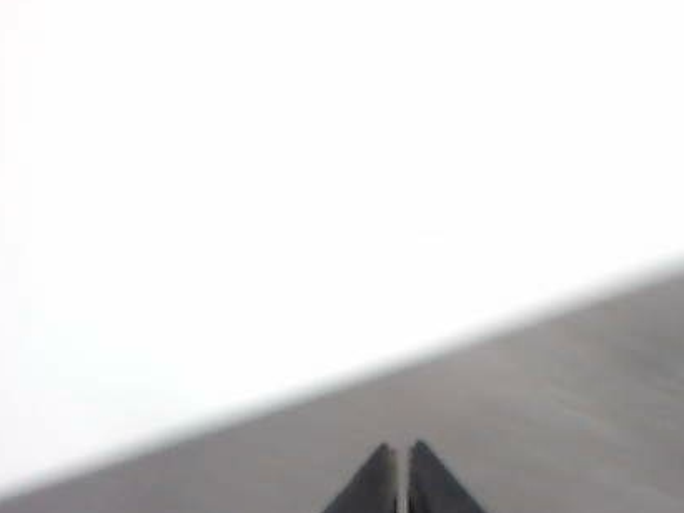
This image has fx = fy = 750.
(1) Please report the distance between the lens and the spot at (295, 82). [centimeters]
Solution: 69.4
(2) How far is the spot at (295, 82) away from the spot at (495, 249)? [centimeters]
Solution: 28.9
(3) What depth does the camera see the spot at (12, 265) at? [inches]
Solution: 25.7
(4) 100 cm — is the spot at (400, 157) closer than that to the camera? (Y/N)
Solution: Y
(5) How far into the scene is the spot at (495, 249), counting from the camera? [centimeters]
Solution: 82.5
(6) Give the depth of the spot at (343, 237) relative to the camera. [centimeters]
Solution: 75.5
